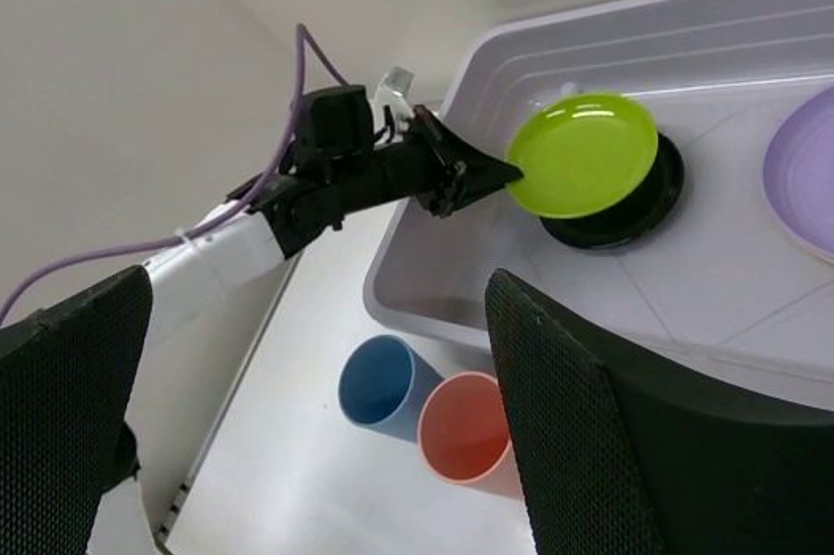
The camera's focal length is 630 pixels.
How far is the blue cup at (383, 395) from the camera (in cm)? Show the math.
Actual size ≈ 8.5 cm
Opposite edges: (369, 429), (405, 342)
Apparent size = √((405 − 369)² + (429 − 342)²) = 94 px
Distance from the camera = focal length × actual size ÷ apparent size = 630 × 8.5 ÷ 94 = 57.0 cm
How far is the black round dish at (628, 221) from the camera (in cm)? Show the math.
Actual size ≈ 13.4 cm
Opposite edges: (567, 245), (683, 162)
Apparent size = √((683 − 567)² + (245 − 162)²) = 143 px
Distance from the camera = focal length × actual size ÷ apparent size = 630 × 13.4 ÷ 143 = 59.0 cm
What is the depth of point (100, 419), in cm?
11.9
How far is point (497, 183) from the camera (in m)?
0.630
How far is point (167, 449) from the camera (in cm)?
88.4
